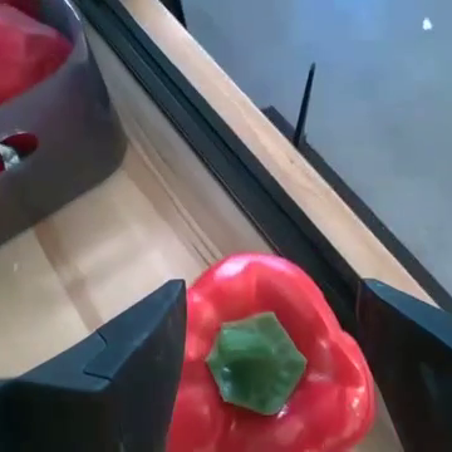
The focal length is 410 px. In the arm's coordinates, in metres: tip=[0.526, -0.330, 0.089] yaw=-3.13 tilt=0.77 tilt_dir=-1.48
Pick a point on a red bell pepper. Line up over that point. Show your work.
Red bell pepper: pixel (256, 403)
Spot straight below the gripper: (280, 309)
Gap right in the image ≈ -0.007 m
Gap up in the image ≈ -0.026 m
Image right, in the arm's axes = (cos(yaw), sin(yaw)) = (cos(-3.13), sin(-3.13)) = (-1.000, -0.012)
Image up, in the arm's axes = (-sin(yaw), cos(yaw)) = (0.012, -1.000)
Move = gap right × image right + gap up × image up = -0.007 × (-1.000, -0.012) + (-0.026) × (0.012, -1.000) = (0.007, 0.026) m
New position = tip + move = (0.526, -0.330) + (0.007, 0.026) = (0.533, -0.304) m
Length of the move = √(0.007² + 0.026²) = 0.027 m
Lined up already (within 0.02 m)? 0.027 ≥ 0.02, so no
